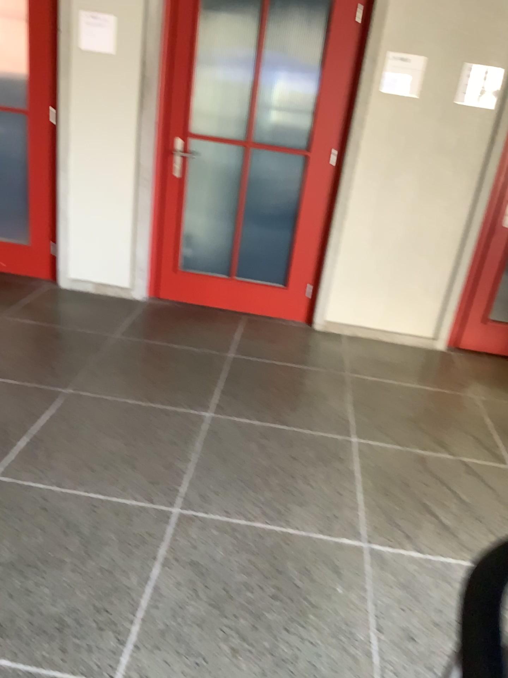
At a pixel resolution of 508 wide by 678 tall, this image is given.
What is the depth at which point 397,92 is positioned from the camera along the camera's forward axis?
3.27 metres

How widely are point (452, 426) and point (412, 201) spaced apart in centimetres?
142

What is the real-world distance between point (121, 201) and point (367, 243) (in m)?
1.62

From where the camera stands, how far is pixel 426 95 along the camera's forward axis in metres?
3.25

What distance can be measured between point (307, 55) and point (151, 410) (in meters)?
2.23

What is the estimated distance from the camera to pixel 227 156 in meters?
4.20

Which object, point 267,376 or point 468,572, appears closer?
point 468,572

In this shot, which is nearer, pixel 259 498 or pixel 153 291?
pixel 259 498

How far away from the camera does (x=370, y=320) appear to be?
3.82m

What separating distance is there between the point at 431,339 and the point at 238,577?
246 centimetres

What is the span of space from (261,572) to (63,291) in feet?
8.67

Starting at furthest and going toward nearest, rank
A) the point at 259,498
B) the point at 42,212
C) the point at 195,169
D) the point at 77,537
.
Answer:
the point at 195,169 → the point at 42,212 → the point at 259,498 → the point at 77,537

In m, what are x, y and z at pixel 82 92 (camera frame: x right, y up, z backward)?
(-1.06, 1.49, -3.47)

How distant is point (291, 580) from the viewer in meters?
1.84

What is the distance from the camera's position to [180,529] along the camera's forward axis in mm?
1979

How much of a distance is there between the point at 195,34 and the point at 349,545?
3424 mm

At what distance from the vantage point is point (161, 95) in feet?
11.3

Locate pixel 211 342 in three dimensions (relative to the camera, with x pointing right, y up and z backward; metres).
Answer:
(-0.26, -0.03, -3.45)

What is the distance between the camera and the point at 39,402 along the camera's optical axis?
259 cm

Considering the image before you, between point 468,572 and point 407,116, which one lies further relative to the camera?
point 407,116

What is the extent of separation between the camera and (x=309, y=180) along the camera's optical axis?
3537mm

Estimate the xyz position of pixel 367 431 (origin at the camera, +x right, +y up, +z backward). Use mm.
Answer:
(545, -457, -2748)

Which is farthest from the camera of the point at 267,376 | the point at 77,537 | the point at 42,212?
the point at 42,212
